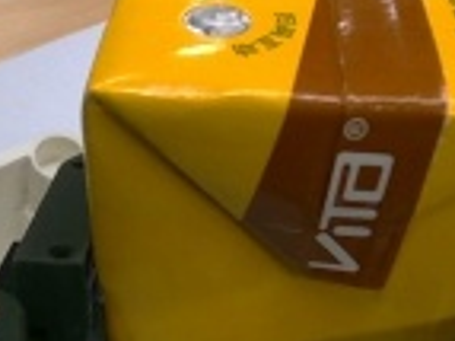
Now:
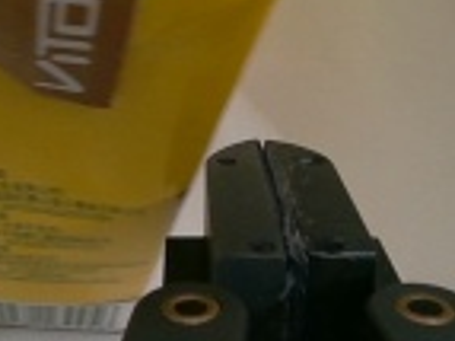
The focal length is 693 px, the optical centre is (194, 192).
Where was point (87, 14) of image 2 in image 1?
moved
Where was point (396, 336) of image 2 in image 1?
on the gripper
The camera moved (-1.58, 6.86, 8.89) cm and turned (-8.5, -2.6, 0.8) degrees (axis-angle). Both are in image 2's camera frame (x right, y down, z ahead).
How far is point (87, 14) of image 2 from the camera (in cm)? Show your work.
In image 1: it moved, so can't triangulate
Depth ≈ 5.9 cm
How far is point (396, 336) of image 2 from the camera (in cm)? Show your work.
In image 1: it moves with the camera, so can't triangulate
Depth ≈ 6.9 cm
